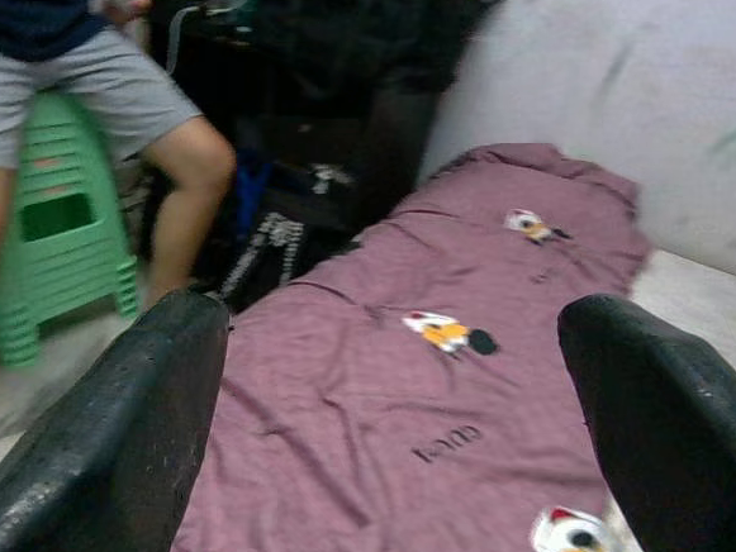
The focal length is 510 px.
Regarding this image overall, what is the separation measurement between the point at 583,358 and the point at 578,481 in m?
0.515

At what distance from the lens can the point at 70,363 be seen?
1048mm

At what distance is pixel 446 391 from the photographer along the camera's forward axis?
618 millimetres

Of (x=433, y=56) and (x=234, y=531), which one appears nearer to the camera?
(x=234, y=531)

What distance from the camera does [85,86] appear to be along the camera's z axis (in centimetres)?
93.7

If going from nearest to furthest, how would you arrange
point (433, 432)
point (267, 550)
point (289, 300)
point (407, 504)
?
point (267, 550), point (407, 504), point (433, 432), point (289, 300)

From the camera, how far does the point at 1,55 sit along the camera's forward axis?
0.826 meters

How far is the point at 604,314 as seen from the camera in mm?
90

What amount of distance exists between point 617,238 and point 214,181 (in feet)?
2.744

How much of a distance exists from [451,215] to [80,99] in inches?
29.18

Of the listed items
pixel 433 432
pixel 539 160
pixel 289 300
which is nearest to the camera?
pixel 433 432

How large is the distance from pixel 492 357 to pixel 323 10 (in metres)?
0.769

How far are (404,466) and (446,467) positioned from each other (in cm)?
4.5

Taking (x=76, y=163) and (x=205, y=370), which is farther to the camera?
(x=76, y=163)

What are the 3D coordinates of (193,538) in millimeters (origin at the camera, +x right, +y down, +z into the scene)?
(-139, 209, 405)

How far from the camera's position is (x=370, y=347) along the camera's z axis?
664 millimetres

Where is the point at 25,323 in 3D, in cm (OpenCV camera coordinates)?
(-66.9, 9.3, 99.5)

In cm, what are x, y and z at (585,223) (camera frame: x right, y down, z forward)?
(46.0, -11.0, 110.1)

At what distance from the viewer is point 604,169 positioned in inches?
48.63

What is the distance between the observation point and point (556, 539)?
1.551 feet

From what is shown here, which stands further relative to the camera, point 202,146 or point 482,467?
point 202,146

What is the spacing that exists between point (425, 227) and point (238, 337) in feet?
1.576

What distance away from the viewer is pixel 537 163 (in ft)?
4.067
